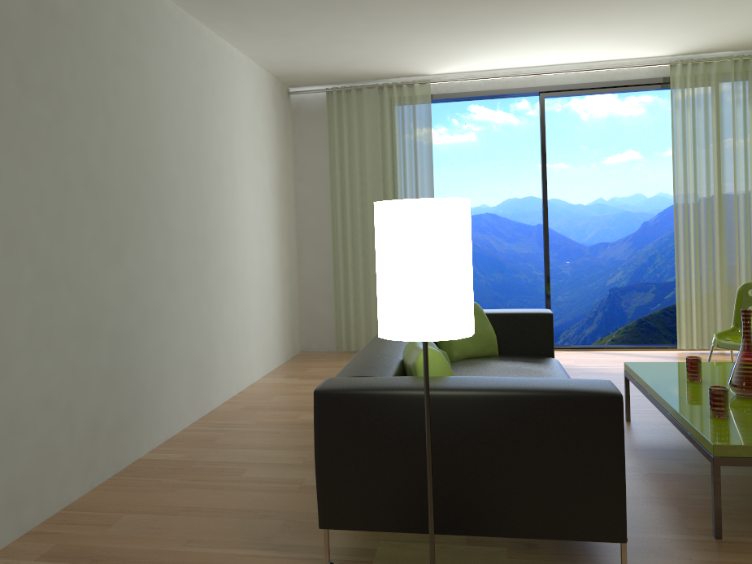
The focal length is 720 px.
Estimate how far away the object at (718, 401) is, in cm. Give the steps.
Opposite edges: (718, 385), (718, 418)
Real size ≈ 13.8 cm
Apparent size = 418 - 385 = 33 px
Depth = focal length · real size / apparent size = 720 · 13.8 / 33 = 301.1 cm
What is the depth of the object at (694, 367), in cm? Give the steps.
Opposite edges: (693, 355), (694, 382)
Real size ≈ 13.5 cm
Apparent size = √((694 - 693)² + (382 - 355)²) = 27 px
Depth = focal length · real size / apparent size = 720 · 13.5 / 27 = 360.0 cm
